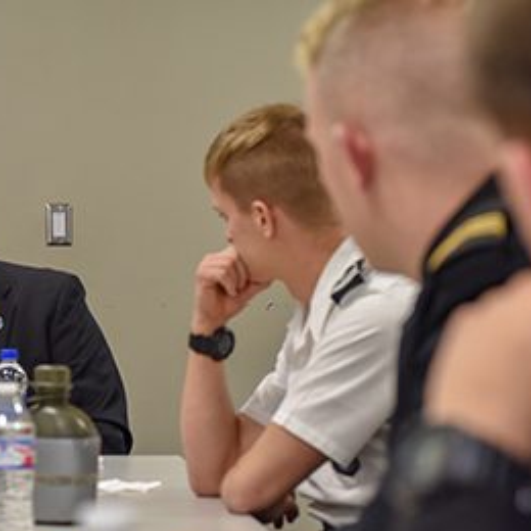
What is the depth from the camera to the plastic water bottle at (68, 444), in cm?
273.4
